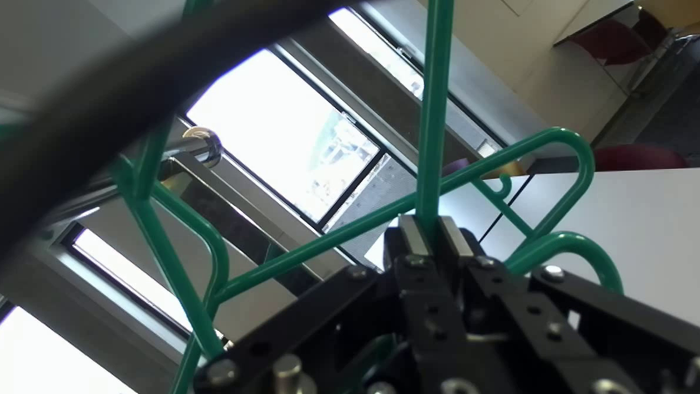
Point 470,43 has a depth from the camera of 286 centimetres.
The camera is separated from point 104,242 by 319 centimetres.
As for point 464,59 and point 423,347, the farther away is point 464,59.
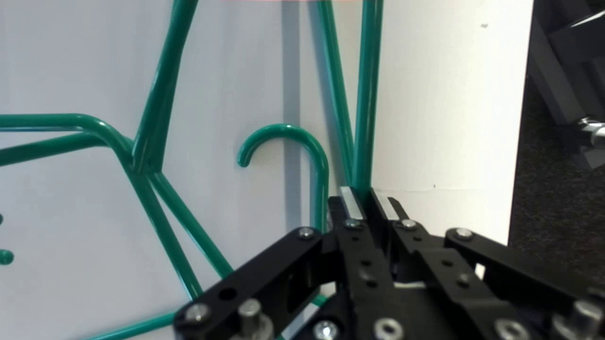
The curled hook at 283,130 has a depth from the camera of 21 centimetres.
The camera is separated from point 315,117 by 21 centimetres.
As for point 582,315 and point 491,211, the farther away is point 491,211.
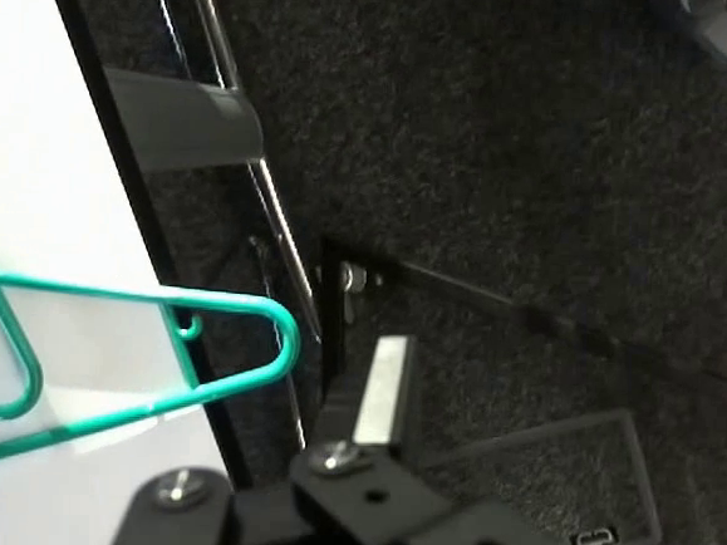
Point 190,391 has a depth from the camera of 49 centimetres.
The camera is separated from point 235,210 by 123 centimetres.
As for point 526,186 and point 20,87, the farther away is point 526,186.
